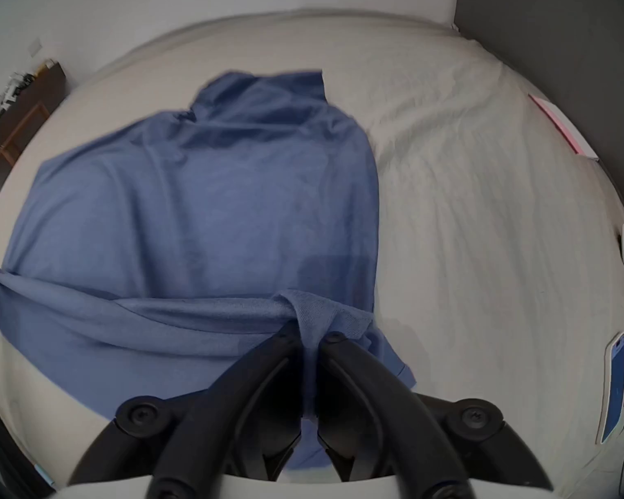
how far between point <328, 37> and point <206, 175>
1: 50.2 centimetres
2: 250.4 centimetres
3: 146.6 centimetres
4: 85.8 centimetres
1
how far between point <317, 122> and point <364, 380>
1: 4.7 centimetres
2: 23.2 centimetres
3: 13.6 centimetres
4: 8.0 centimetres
2
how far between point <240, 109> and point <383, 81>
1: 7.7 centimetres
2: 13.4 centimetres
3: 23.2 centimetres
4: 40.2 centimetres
3
